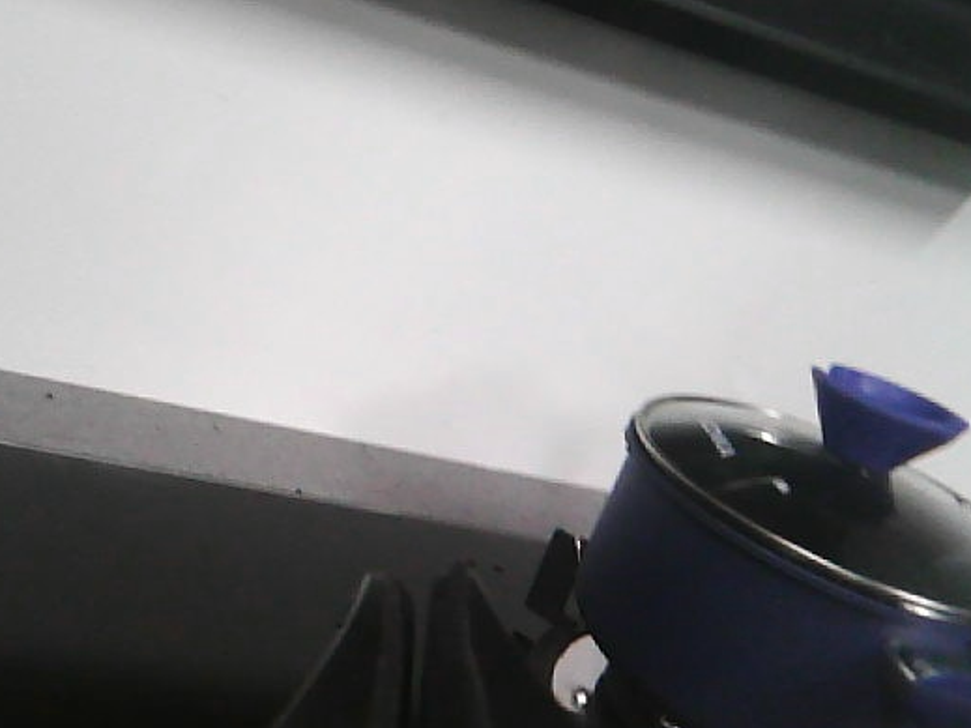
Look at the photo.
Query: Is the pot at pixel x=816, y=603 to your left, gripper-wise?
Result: Nope.
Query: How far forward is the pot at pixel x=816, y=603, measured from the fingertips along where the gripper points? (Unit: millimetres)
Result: 162 millimetres.
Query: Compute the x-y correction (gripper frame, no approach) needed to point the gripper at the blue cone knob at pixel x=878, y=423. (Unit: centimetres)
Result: 16.9 centimetres right / 6.3 centimetres down.
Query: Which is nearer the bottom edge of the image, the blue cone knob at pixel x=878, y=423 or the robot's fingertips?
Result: The robot's fingertips.
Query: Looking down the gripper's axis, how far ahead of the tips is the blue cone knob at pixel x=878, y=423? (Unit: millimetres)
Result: 212 millimetres.
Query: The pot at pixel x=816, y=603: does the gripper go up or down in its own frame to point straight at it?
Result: Down.
